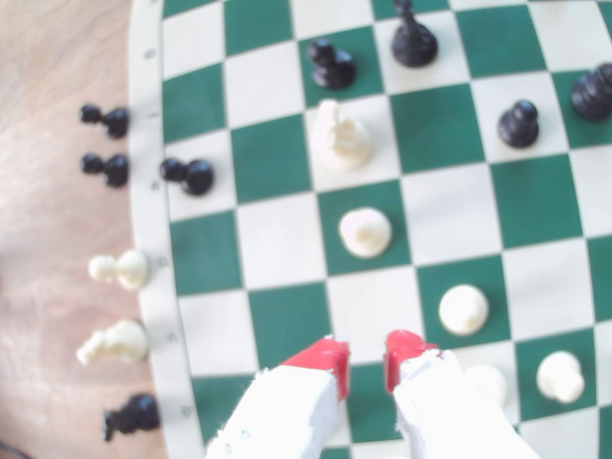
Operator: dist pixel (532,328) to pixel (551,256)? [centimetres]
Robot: 3.1
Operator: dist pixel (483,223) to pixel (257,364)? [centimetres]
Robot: 11.6
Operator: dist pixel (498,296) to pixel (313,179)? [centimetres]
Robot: 9.3
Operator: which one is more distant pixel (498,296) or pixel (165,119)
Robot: pixel (165,119)
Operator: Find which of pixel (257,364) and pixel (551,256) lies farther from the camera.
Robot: pixel (257,364)
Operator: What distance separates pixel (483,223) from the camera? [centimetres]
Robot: 20.6
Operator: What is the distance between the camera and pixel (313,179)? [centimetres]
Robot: 22.8
